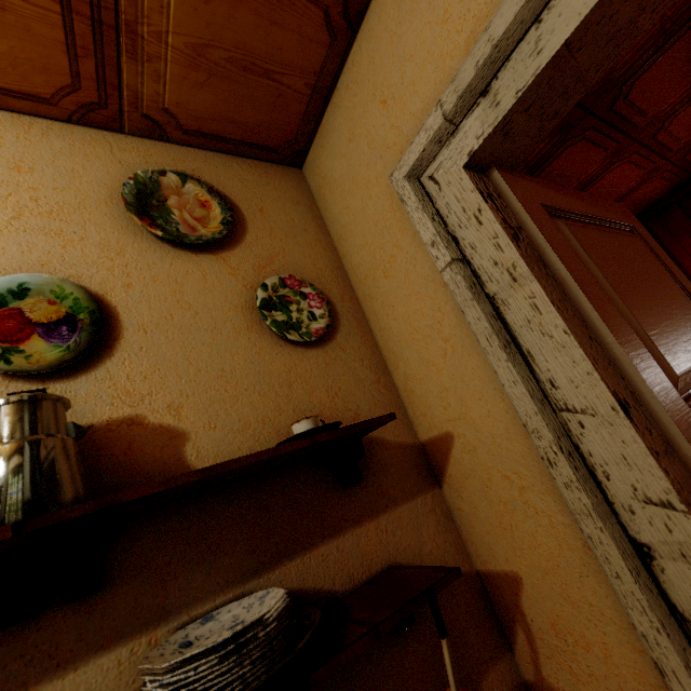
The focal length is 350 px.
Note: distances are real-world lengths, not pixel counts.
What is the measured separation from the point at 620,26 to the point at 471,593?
5.18 feet

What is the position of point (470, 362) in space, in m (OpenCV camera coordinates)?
(0.39, 0.05, 1.08)

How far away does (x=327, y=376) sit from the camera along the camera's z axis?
4.12 ft

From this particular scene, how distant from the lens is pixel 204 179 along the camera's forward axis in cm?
138

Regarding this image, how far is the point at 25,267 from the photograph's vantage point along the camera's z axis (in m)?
0.97

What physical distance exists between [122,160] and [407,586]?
1680 millimetres

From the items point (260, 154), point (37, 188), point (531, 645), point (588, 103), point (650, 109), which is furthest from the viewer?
point (650, 109)

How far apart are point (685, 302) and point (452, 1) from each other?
1330 mm

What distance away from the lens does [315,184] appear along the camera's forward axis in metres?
1.71

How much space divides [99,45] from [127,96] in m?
0.16

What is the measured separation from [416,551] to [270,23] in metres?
1.86

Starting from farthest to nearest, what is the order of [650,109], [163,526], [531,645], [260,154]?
[650,109], [260,154], [531,645], [163,526]

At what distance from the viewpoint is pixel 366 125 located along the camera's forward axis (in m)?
1.36

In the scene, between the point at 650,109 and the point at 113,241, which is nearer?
the point at 113,241

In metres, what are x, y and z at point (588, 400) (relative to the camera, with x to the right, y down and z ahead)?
(0.58, 0.13, 0.82)

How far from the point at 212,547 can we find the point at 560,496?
0.90 metres

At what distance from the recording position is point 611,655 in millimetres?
842

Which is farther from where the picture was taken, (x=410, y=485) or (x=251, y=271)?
(x=251, y=271)

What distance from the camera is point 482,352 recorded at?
3.43 ft

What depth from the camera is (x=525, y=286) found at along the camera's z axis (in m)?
0.91

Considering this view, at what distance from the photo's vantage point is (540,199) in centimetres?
112

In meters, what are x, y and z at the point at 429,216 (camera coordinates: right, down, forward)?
(0.27, -0.41, 1.11)

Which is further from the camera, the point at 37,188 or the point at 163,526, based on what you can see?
the point at 37,188
